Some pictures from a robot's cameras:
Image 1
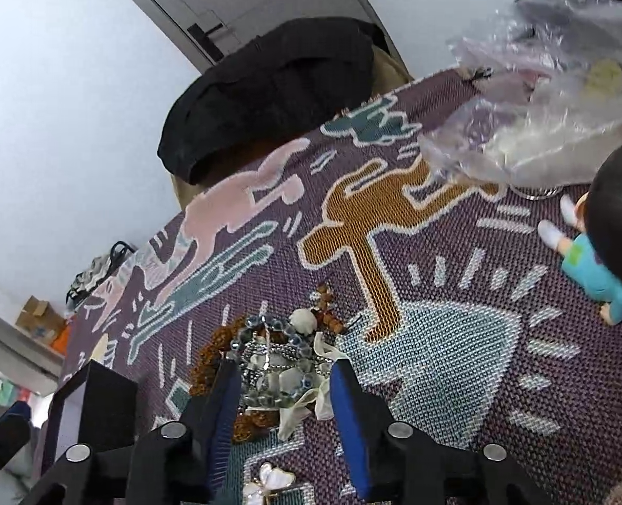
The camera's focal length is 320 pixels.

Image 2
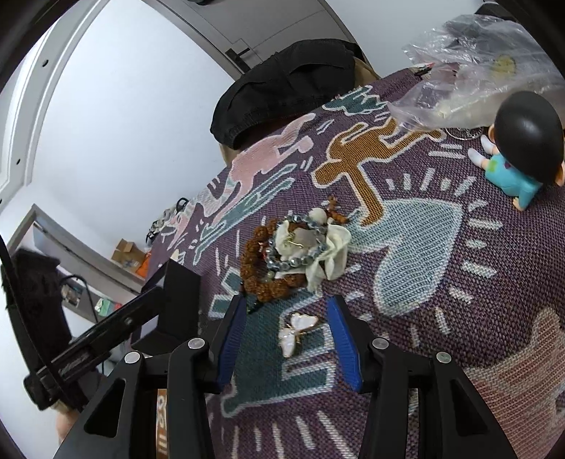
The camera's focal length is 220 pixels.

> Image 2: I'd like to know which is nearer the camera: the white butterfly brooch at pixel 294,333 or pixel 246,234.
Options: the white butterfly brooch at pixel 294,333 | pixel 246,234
the white butterfly brooch at pixel 294,333
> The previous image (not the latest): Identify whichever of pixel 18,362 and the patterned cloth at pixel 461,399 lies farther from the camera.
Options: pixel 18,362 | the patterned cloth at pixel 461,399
pixel 18,362
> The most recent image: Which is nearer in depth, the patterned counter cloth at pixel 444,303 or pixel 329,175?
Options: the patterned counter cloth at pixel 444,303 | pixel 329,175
the patterned counter cloth at pixel 444,303
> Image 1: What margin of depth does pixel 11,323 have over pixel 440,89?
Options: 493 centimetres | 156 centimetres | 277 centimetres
156 centimetres
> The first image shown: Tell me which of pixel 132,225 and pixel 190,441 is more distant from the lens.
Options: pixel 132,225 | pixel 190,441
pixel 132,225
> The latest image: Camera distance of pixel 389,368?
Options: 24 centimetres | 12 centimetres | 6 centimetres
6 centimetres
